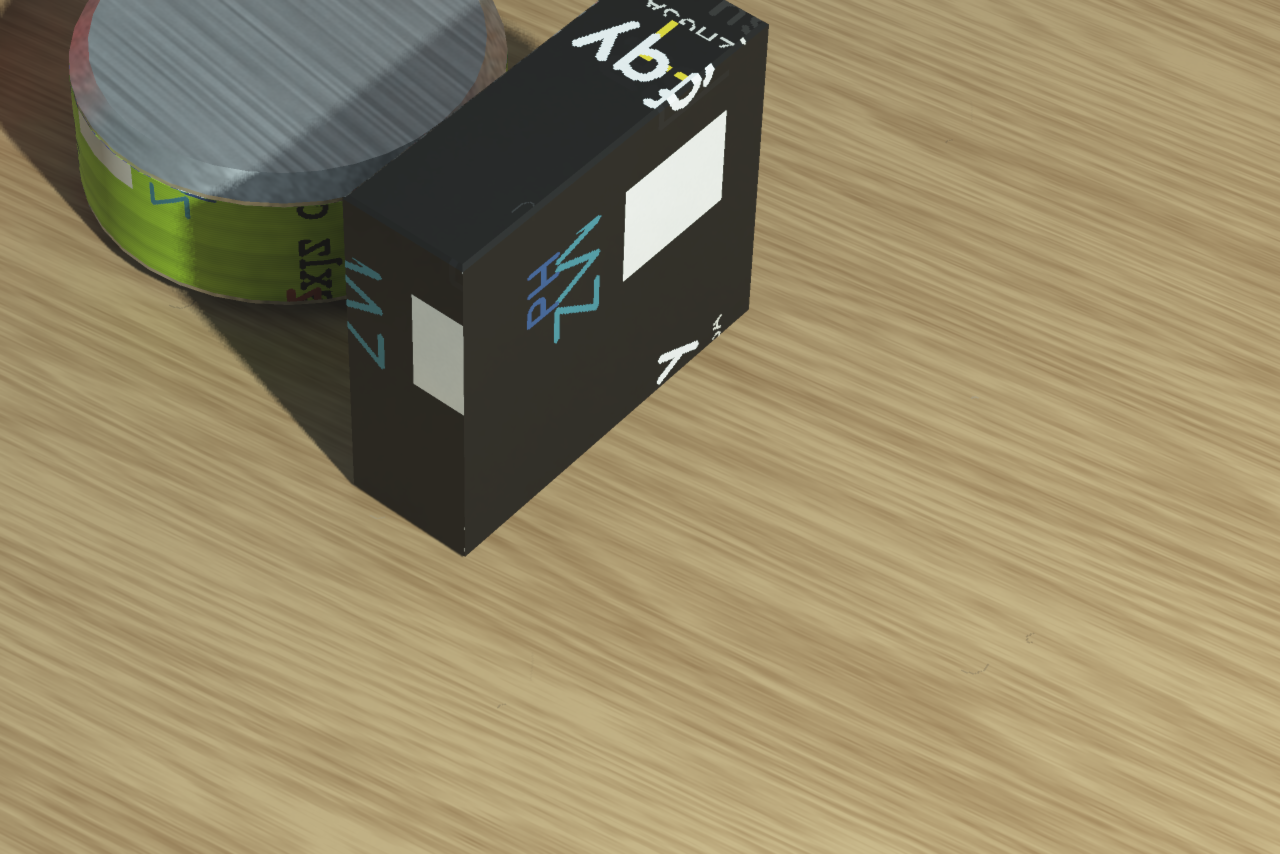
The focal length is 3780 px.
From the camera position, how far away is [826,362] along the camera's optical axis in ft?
2.38

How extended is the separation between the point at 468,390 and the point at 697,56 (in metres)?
0.07

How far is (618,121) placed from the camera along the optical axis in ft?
2.16

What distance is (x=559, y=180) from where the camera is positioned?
649 mm

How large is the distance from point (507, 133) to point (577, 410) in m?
0.06

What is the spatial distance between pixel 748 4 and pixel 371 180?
169 millimetres

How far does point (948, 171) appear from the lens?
0.76 meters

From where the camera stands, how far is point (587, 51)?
67.2 cm

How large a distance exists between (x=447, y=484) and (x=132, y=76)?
109 millimetres

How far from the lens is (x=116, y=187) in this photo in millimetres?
722

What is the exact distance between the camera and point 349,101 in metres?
0.72

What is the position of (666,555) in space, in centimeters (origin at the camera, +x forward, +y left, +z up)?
(69.1, -0.5, -2.3)

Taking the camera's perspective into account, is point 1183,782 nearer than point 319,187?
Yes

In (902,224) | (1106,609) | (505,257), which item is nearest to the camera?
(505,257)

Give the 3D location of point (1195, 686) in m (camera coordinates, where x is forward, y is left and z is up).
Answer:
(0.673, -0.099, -0.046)

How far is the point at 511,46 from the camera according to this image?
2.573ft

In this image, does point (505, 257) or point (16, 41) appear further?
point (16, 41)

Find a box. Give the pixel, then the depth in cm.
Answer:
[551, 257], 65.7 cm
